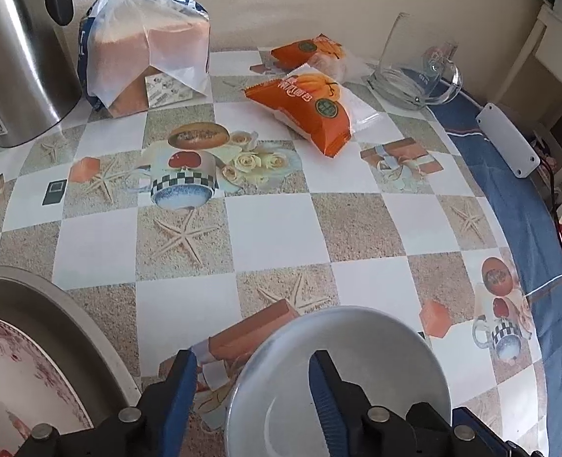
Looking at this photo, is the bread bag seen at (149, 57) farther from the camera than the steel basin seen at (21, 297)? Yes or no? Yes
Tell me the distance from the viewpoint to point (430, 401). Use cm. Around 12.1 centimeters
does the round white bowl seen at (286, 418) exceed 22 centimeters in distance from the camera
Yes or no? No
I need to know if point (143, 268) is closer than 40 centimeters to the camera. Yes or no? Yes
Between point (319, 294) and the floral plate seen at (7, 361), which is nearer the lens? The floral plate seen at (7, 361)
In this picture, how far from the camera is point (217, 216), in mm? Around 209 millimeters
